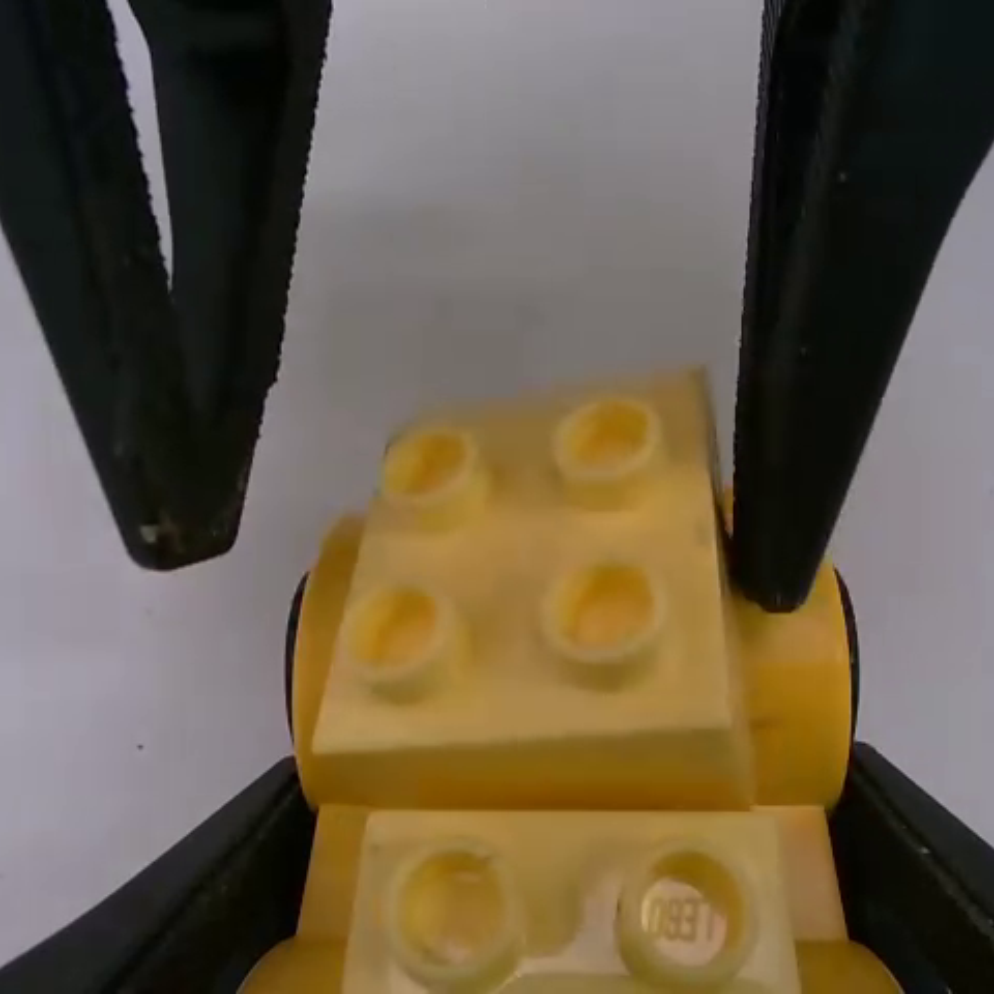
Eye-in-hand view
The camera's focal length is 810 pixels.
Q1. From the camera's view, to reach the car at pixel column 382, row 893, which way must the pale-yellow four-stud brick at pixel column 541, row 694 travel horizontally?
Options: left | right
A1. left

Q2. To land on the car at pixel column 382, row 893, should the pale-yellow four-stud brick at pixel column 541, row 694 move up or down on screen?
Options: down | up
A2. down

